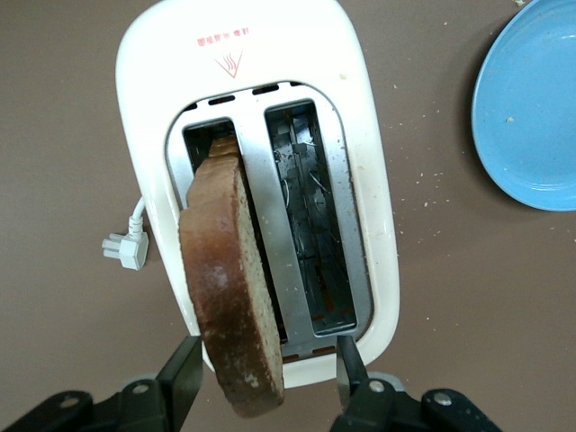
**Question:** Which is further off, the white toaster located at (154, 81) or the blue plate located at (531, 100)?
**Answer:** blue plate

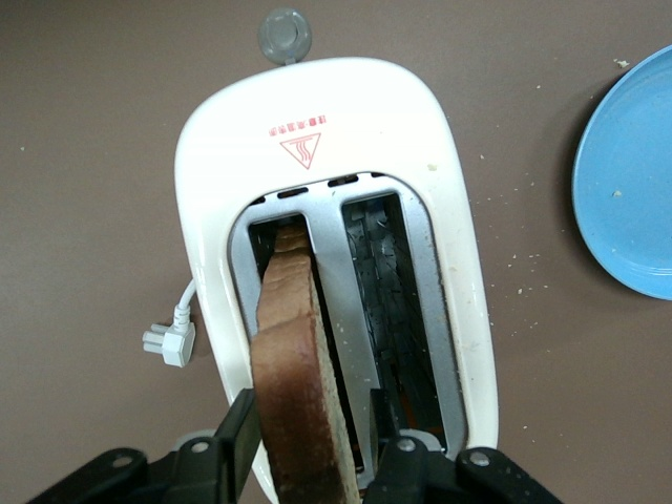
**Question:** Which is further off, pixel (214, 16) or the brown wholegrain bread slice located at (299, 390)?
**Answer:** pixel (214, 16)

